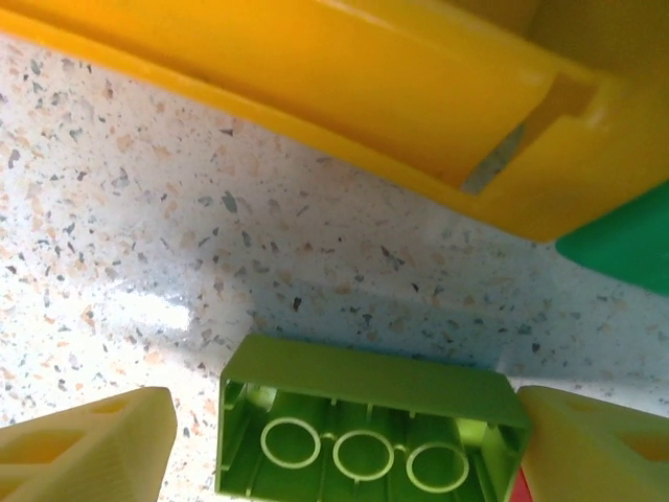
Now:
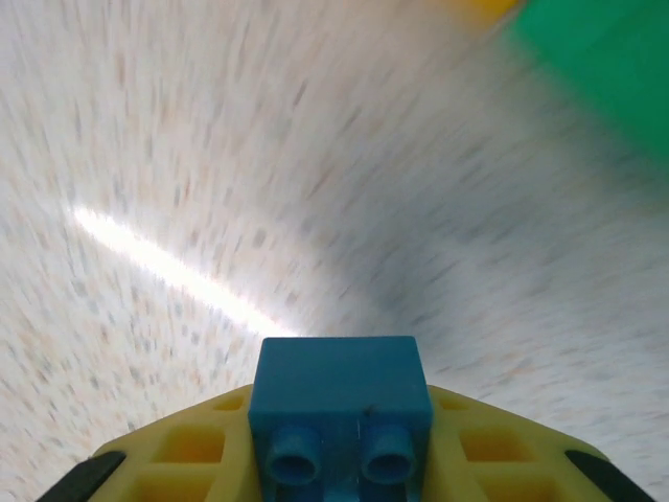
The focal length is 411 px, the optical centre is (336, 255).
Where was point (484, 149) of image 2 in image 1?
[547, 317]
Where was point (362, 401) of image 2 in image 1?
moved
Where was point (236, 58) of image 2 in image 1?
[213, 278]
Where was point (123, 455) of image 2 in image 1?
on the gripper
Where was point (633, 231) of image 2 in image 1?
out of view
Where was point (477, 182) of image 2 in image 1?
[546, 357]
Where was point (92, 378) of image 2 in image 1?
out of view
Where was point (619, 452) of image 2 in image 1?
out of view
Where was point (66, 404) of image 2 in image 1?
out of view
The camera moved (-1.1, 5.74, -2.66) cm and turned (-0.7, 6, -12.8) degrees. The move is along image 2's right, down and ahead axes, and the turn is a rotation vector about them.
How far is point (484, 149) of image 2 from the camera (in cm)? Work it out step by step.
In image 1: (547, 317)
Lens distortion: small
With the camera's turn undone = (547, 317) rotated by (0.7, -6, 12.8) degrees = (478, 348)
Parallax in y = 348 - 149 = 199 px
Pixels from centre = 348 - 255 = 93 px
Depth = (focal length * move down - pixels from centre * move ahead) / parallax = (411 * 5.74 - 93 * (-2.66)) / 199 = (2359.14 - (-247.38)) / 199 = 2606.52 / 199 = 13.1 cm
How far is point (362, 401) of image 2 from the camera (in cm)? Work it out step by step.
In image 1: it moved, so can't triangulate
Estimated depth: about 7.2 cm
